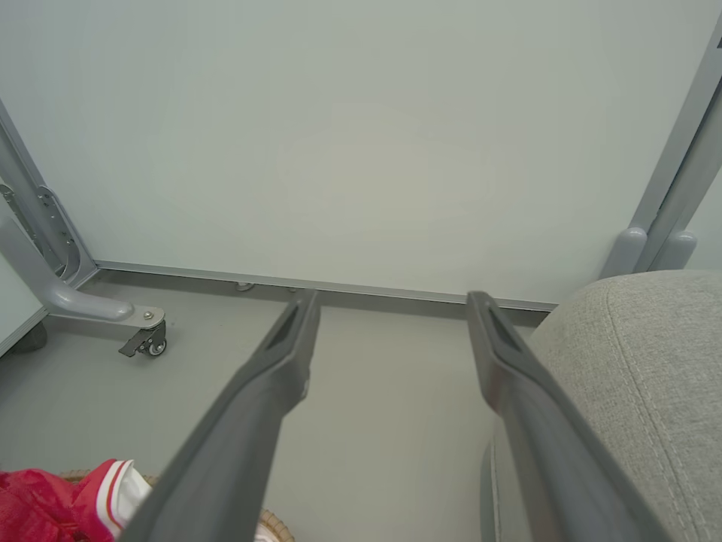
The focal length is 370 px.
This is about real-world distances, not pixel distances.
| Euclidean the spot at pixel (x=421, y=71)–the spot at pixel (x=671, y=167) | 343 millimetres. |
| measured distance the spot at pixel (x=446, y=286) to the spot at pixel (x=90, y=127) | 610 millimetres. |
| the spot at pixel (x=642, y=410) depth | 195 millimetres. |
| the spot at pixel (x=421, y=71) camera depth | 436 millimetres. |
